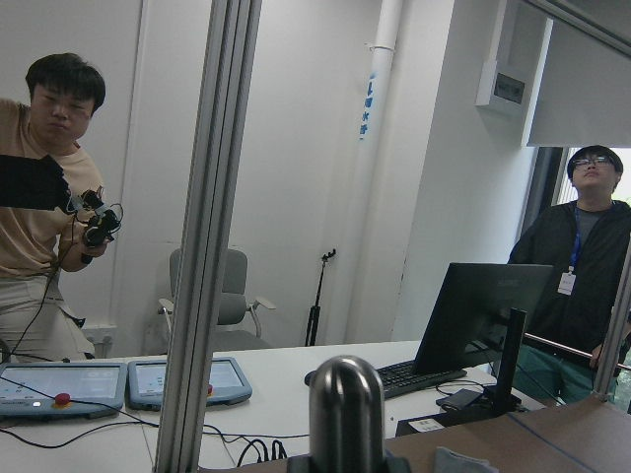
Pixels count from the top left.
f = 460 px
What's the camera's distance to pixel (x=122, y=335), in cm?
Maybe 256 centimetres.
Which is the closer of the two, pixel (x=105, y=416) or pixel (x=357, y=49)?
The closer one is pixel (x=105, y=416).
how far behind pixel (x=23, y=173), depth-wise, is pixel (x=361, y=187), in cm?
Depth difference is 174 centimetres.
Camera-to-pixel (x=498, y=15) range, in cm?
Estimated at 255 centimetres.
Can you tell how far pixel (x=569, y=135) is from the camera, in cm?
It's 264 centimetres away.
